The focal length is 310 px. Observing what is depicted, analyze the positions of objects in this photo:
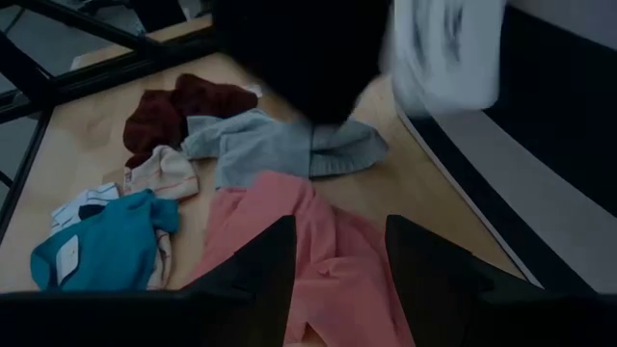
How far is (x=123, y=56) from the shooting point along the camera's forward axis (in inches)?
23.09

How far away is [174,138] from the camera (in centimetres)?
39.2

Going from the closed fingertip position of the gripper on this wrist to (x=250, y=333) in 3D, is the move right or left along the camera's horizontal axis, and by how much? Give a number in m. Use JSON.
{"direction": "left", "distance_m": 0.022}

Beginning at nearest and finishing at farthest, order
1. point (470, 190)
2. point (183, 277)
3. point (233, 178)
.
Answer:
point (470, 190) → point (183, 277) → point (233, 178)

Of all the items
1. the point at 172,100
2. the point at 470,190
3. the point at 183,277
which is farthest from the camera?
the point at 172,100

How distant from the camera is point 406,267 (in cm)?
8.8

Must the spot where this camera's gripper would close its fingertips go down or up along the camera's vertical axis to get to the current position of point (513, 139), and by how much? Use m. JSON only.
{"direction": "up", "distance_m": 0.037}

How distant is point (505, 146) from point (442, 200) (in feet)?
0.468

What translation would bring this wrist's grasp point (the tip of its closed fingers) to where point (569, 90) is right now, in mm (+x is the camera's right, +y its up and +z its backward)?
(83, 50, -3)

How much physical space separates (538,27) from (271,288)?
0.128 metres

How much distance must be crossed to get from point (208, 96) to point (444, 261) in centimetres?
39.8

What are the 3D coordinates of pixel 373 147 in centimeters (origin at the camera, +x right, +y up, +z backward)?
(6.5, 3.0, -33.3)

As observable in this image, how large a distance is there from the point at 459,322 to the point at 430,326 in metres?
0.014

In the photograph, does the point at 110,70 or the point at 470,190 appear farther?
the point at 110,70

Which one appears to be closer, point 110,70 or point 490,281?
point 490,281

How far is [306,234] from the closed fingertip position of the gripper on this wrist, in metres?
0.174

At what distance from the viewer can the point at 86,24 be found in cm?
48.6

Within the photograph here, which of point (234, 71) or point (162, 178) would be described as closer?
point (162, 178)

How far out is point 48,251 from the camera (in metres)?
0.323

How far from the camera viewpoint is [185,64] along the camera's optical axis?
568mm

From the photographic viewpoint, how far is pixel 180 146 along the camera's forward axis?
0.392m

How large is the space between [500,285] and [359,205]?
26.1 cm

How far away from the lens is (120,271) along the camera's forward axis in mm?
277

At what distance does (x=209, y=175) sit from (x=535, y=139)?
332 millimetres

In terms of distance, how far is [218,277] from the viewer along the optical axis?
6.3cm

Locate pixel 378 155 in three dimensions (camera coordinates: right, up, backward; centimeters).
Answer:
(7.1, 2.2, -33.4)

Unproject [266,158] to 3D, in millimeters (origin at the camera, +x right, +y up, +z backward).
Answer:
(-51, 20, -351)
